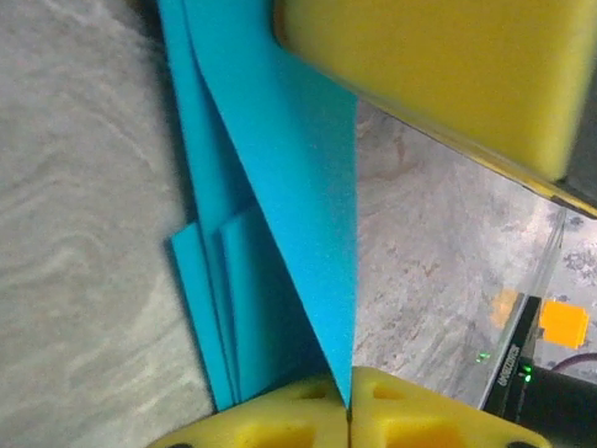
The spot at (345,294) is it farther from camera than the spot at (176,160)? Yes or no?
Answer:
yes
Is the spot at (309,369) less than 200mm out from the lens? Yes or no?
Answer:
yes
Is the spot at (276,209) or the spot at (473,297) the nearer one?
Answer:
the spot at (276,209)
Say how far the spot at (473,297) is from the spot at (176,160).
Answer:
187mm
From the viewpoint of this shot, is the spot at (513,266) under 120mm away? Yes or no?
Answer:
no
